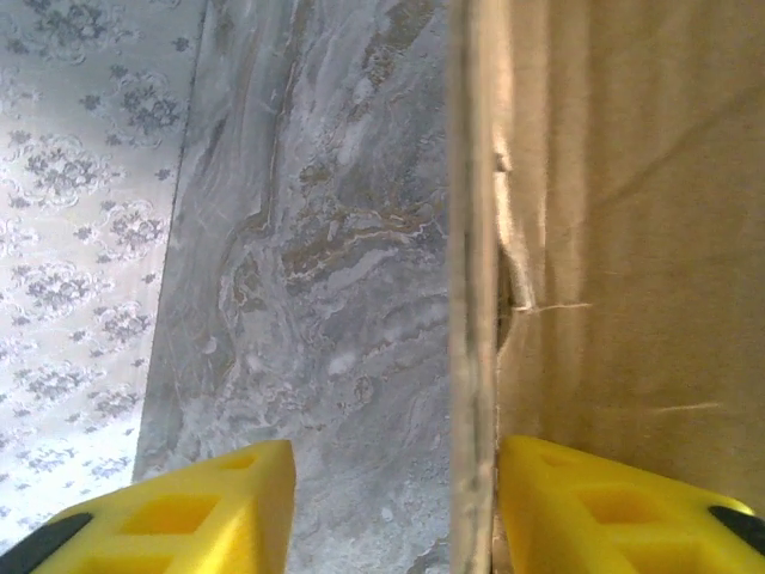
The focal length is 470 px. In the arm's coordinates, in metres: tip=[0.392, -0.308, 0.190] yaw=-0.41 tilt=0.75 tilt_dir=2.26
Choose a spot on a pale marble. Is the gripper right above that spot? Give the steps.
Pale marble: at (301, 322)
Spot straight below the gripper: (625, 325)
Gap right in the image ≈ -0.231 m
Gap up in the image ≈ -0.028 m
Image right, in the arm's axes = (cos(yaw), sin(yaw)) = (cos(-0.41), sin(-0.41)) = (0.917, -0.399)
Image up, in the arm's axes = (-sin(yaw), cos(yaw)) = (0.399, 0.917)
Move = gap right · image right + gap up · image up = -0.231 · (0.917, -0.399) + (-0.028) · (0.399, 0.917) = (-0.223, 0.066) m
Goal = tip + move = (0.392, -0.308) + (-0.223, 0.066) = (0.169, -0.242) m
Length of the move = √((-0.223)² + 0.066²) = 0.233 m
Lined up (within 0.02 m)? 0.233 ≥ 0.02, so no
